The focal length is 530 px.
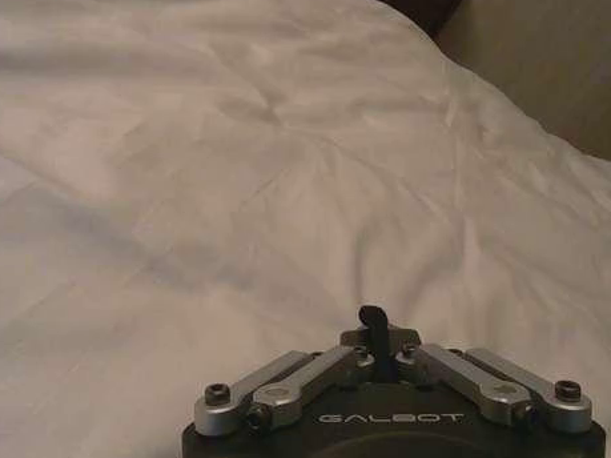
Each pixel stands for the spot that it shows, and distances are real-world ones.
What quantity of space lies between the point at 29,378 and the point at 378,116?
1.403 ft

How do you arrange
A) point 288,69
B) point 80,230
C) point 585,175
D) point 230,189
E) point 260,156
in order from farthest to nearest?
point 585,175 → point 288,69 → point 260,156 → point 230,189 → point 80,230

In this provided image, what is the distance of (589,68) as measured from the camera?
10.222ft

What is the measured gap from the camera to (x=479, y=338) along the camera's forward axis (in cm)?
29.4

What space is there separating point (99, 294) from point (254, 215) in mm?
97

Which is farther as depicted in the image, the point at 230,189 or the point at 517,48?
the point at 517,48

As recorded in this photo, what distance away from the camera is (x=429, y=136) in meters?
0.548

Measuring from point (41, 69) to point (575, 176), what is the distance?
0.960 metres

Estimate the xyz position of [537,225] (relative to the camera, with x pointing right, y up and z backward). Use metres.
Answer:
(0.243, 0.003, -0.533)

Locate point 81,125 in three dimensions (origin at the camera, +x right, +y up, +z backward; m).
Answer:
(-0.102, 0.048, -0.248)

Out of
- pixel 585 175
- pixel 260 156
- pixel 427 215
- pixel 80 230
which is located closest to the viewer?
pixel 80 230

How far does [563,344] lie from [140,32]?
363mm

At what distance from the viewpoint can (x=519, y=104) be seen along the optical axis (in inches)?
128.73

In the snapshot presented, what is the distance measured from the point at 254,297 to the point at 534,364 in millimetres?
191

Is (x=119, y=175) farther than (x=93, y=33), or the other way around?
(x=93, y=33)

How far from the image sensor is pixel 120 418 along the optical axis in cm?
15.6

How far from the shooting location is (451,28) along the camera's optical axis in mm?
3169

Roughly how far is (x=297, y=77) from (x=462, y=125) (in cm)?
32.0

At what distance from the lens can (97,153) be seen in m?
0.235

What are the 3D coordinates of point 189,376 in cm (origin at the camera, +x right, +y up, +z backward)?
(-3.8, -4.9, -17.9)

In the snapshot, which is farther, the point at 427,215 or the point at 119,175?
the point at 427,215

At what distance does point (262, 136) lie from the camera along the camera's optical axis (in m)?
0.327

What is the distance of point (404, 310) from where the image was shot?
0.272 meters
